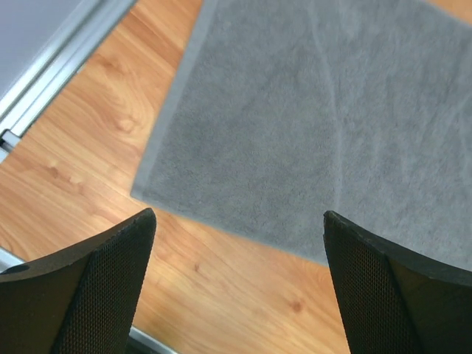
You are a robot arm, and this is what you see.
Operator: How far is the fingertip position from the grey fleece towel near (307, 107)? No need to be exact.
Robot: Approximately 222 mm
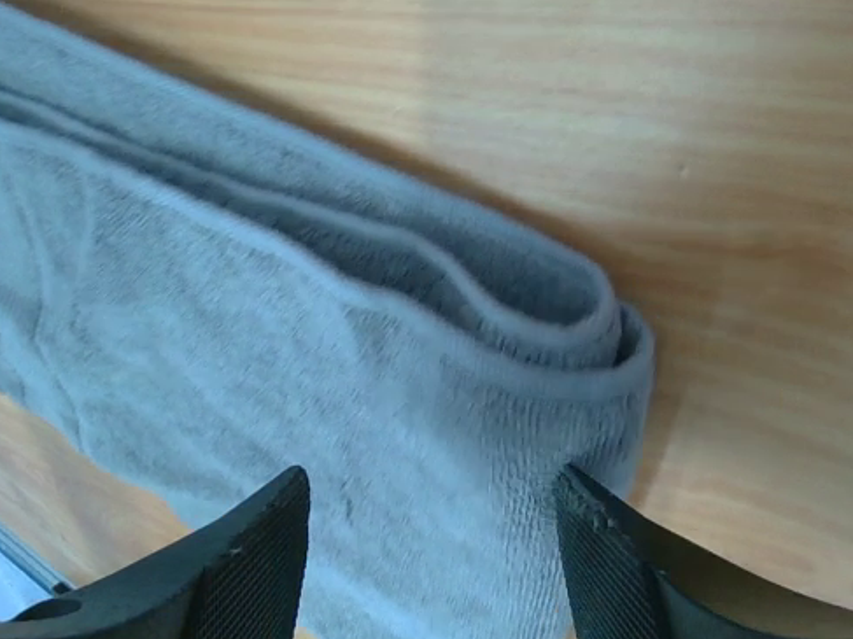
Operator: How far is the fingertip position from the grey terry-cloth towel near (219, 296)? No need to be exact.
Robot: Approximately 89 mm
